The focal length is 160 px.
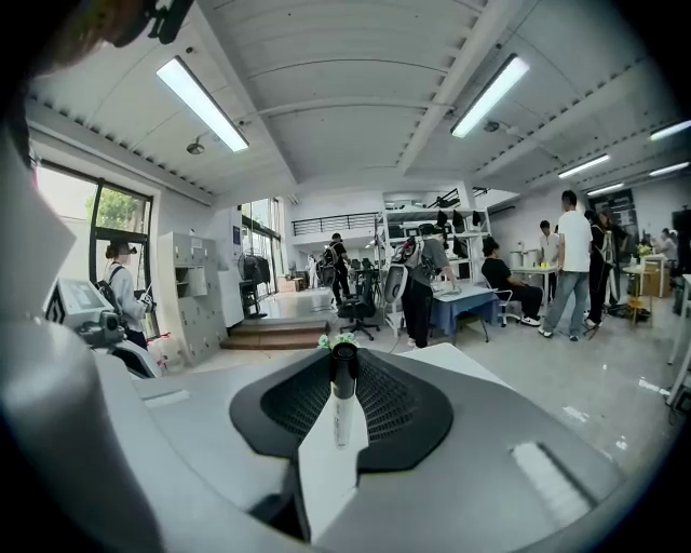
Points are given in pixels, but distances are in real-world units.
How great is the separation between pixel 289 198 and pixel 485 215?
184.33 inches

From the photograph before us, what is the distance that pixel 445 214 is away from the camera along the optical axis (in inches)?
85.88

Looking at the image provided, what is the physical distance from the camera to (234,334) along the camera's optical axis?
2492mm

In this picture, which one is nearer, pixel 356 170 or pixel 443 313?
pixel 443 313

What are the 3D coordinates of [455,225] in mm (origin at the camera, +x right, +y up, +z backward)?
(1756, 737, -2287)

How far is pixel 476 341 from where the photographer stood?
5.379 feet

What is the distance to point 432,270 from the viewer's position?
5.425 feet

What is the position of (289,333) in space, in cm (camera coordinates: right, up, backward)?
(-92.5, -102.9, -251.1)

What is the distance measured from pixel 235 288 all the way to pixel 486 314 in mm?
4124

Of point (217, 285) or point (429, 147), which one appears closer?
point (429, 147)

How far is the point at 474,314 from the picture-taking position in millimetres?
1758

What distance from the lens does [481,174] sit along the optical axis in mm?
2594

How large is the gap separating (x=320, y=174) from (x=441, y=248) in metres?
2.386

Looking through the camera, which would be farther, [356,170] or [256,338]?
[356,170]

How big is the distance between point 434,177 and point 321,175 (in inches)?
86.29

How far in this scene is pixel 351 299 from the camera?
2387 millimetres

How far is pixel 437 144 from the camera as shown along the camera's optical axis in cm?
198.7

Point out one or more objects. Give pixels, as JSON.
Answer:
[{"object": "pen", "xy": [339, 390]}]
